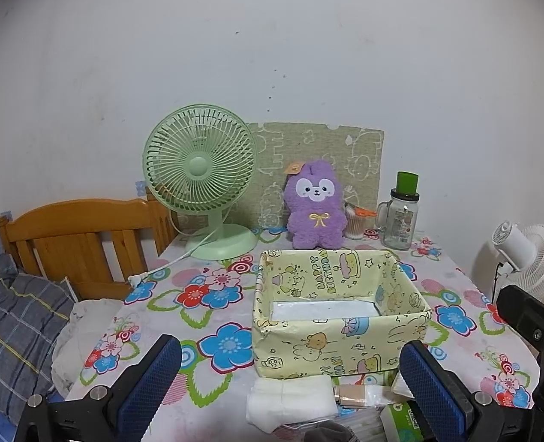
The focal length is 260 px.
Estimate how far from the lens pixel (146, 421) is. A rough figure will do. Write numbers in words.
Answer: Six centimetres.
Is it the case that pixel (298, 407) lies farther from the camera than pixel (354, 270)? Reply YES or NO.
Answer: NO.
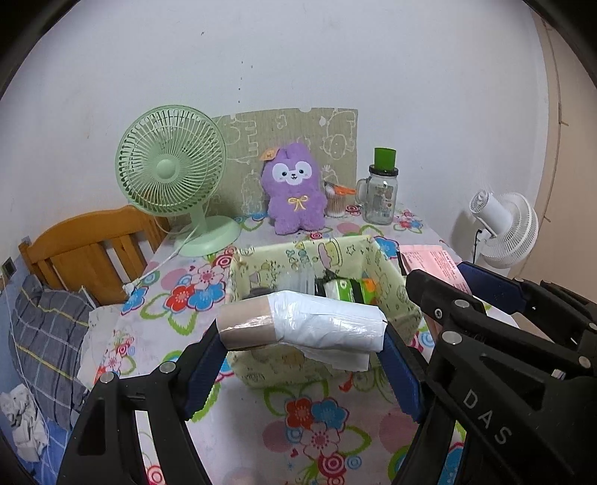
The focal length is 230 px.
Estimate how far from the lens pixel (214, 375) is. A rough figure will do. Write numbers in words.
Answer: Nine centimetres.
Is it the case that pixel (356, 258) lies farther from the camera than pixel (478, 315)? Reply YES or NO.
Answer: YES.
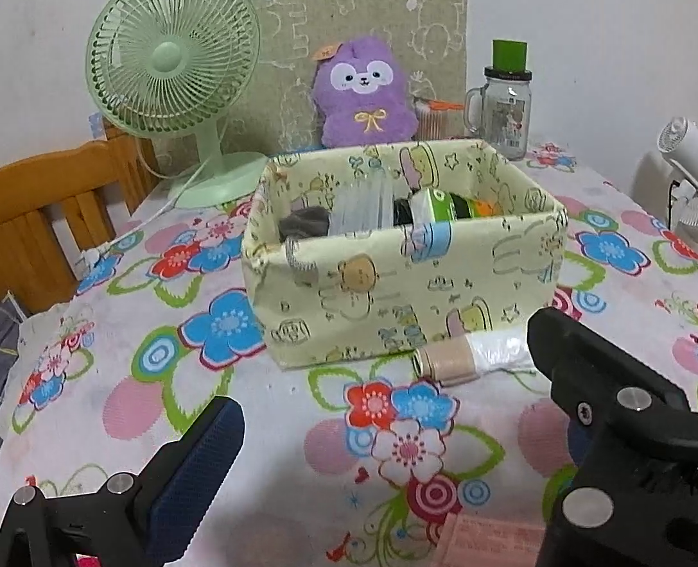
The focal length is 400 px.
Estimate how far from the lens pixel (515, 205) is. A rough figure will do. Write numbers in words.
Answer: Twenty-seven centimetres.
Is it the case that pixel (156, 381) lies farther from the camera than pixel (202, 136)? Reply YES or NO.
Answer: NO.
